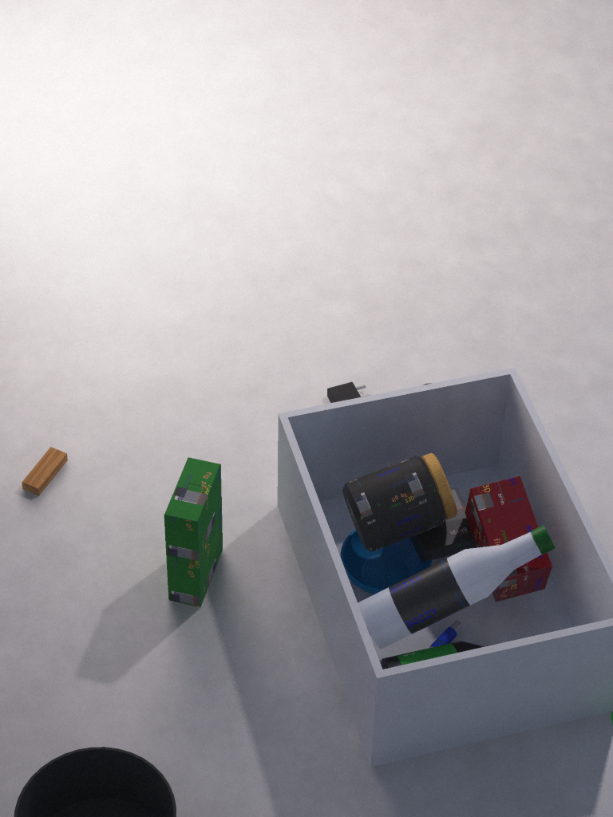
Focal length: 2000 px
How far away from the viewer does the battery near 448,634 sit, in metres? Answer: Depth: 2.36 m.
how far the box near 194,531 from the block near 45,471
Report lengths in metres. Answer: Around 0.31 m, point to point.
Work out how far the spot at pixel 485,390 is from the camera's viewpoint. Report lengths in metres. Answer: The spot at pixel 485,390 sits about 2.46 m away.
